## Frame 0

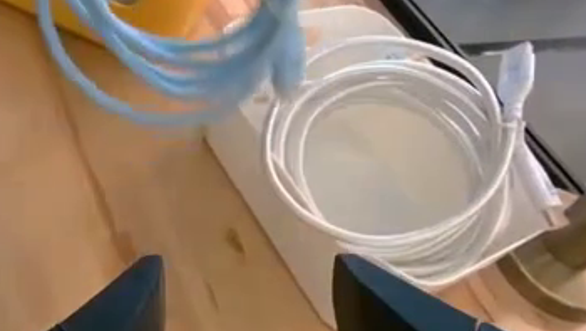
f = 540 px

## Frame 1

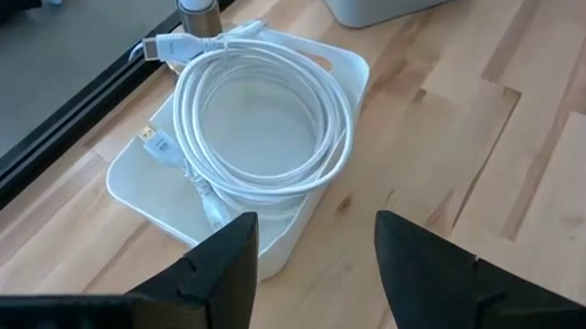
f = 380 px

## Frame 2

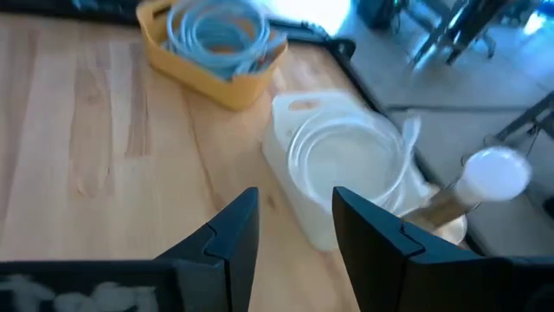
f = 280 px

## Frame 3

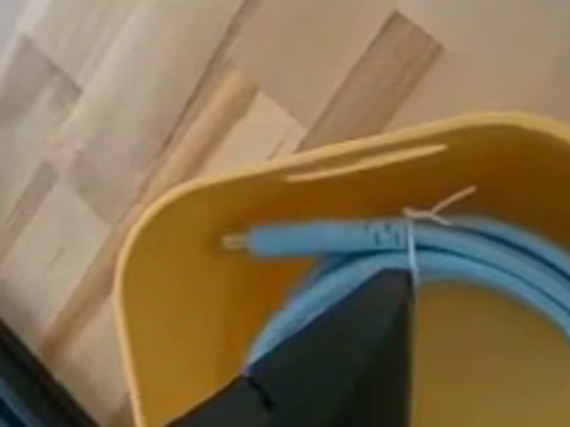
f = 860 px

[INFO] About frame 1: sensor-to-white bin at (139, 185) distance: 274 millimeters
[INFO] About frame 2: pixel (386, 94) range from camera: 2304 millimeters
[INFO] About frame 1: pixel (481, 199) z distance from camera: 320 millimeters
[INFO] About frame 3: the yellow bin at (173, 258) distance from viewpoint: 252 millimeters
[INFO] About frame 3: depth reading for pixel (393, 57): 284 millimeters
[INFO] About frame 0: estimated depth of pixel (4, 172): 300 millimeters
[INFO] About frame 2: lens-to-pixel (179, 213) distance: 305 millimeters
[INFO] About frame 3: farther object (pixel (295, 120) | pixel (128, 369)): pixel (295, 120)
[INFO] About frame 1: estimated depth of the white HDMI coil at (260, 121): 377 millimeters
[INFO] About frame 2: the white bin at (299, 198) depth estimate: 332 millimeters
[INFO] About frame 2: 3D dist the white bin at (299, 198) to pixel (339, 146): 110 millimeters
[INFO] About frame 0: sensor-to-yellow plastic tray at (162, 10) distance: 368 millimeters
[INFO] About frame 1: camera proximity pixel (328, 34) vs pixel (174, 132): pixel (174, 132)
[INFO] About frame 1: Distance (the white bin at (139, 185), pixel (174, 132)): 49 millimeters
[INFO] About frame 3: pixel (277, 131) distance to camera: 308 millimeters
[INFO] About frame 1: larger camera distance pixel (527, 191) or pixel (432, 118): pixel (432, 118)
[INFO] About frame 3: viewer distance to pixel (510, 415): 272 millimeters
